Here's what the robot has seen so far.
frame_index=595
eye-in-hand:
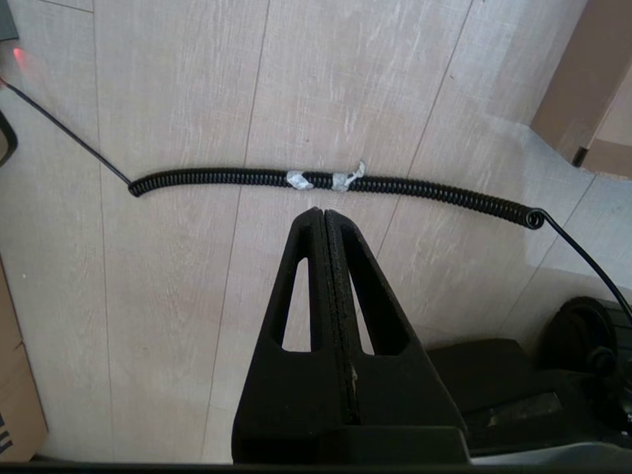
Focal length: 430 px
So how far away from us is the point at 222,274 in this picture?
66.6 cm
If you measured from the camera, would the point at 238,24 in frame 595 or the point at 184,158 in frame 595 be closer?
The point at 238,24 in frame 595
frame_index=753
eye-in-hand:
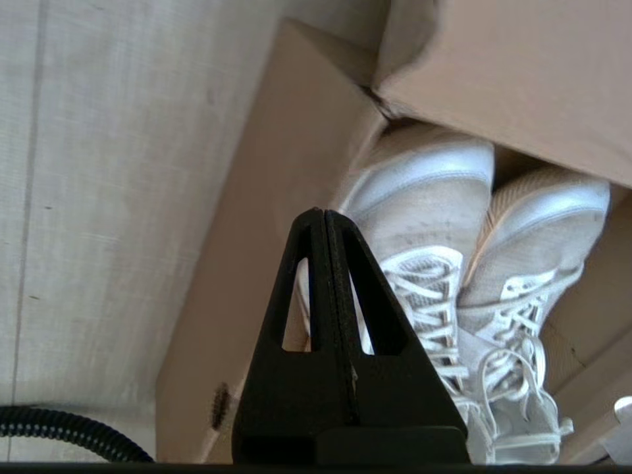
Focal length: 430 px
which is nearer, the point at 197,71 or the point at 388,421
The point at 388,421
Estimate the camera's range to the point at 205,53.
23.3 cm
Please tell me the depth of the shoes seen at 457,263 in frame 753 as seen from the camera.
24.1 cm
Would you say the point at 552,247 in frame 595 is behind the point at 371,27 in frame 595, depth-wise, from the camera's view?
Yes
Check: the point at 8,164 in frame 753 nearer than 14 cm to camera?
No
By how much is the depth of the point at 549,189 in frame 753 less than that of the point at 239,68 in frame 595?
26.7 cm
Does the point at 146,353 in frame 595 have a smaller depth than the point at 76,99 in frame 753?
No
